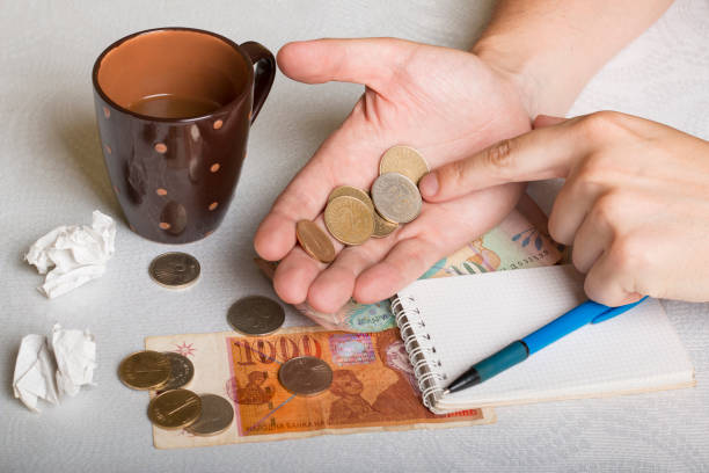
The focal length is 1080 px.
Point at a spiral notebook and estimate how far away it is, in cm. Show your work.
Pixel: (519, 312)
Opposite edges: (399, 326), (688, 358)
Size in pixels = sqrt((688 - 399)^2 + (358 - 326)^2) = 291 px
Physical size ≈ 13.5 cm
Depth = focal length * physical size / size in pixels = 1080 * 13.5 / 291 = 50.1 cm
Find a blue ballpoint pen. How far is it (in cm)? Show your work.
Pixel: (536, 342)
Opposite edges: (444, 391), (645, 296)
Size in pixels = sqrt((645 - 444)^2 + (391 - 296)^2) = 222 px
Physical size ≈ 10.1 cm
Depth = focal length * physical size / size in pixels = 1080 * 10.1 / 222 = 49.1 cm
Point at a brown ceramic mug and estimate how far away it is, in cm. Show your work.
Pixel: (178, 125)
Opposite edges: (160, 241), (190, 28)
Size in pixels = sqrt((190 - 160)^2 + (241 - 28)^2) = 215 px
Physical size ≈ 10.1 cm
Depth = focal length * physical size / size in pixels = 1080 * 10.1 / 215 = 50.7 cm
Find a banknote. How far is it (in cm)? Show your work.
Pixel: (287, 414)
Opposite edges: (145, 344), (492, 414)
Size in pixels = sqrt((492 - 145)^2 + (414 - 344)^2) = 354 px
Physical size ≈ 15.6 cm
Depth = focal length * physical size / size in pixels = 1080 * 15.6 / 354 = 47.6 cm
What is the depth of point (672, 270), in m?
0.497
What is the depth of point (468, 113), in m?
0.567
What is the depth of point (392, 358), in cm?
49.2
